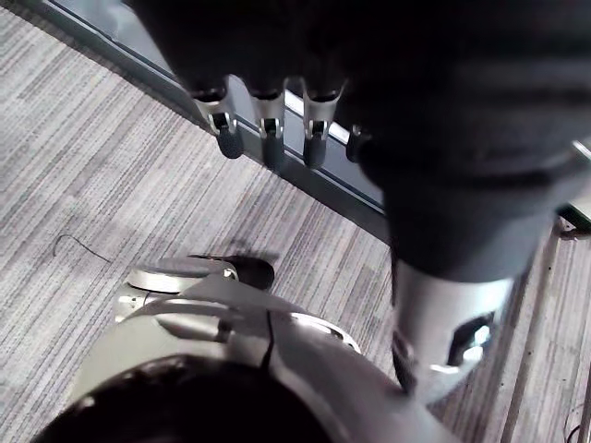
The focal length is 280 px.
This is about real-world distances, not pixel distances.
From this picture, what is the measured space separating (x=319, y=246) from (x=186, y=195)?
29.9cm

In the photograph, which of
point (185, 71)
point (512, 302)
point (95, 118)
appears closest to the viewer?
point (185, 71)

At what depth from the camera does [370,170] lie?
0.231 ft

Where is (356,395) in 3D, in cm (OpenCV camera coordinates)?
(1.8, 5.6, 9.5)

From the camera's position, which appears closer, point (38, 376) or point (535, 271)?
point (38, 376)

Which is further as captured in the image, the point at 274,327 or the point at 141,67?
the point at 141,67

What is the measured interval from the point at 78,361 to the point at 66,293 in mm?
120

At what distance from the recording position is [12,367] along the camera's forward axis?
45.1cm

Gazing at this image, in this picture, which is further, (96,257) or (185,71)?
(96,257)

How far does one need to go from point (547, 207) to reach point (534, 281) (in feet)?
3.00

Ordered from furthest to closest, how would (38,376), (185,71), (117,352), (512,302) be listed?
(512,302)
(38,376)
(117,352)
(185,71)

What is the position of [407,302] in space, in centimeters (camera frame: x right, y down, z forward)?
(3.0, 2.1, 8.1)

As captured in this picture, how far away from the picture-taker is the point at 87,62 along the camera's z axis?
1.826 feet

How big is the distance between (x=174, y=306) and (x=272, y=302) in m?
0.06

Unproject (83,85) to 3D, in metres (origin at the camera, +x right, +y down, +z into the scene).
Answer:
(-0.436, -0.289, 0.549)

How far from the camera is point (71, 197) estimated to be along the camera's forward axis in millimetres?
516

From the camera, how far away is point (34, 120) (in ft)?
1.70

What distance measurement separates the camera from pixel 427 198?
0.06 metres

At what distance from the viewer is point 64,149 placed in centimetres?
52.4

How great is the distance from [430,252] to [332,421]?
0.06 m

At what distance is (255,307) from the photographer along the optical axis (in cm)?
14.7

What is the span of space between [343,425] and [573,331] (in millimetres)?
1031

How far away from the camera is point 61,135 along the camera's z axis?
20.75 inches
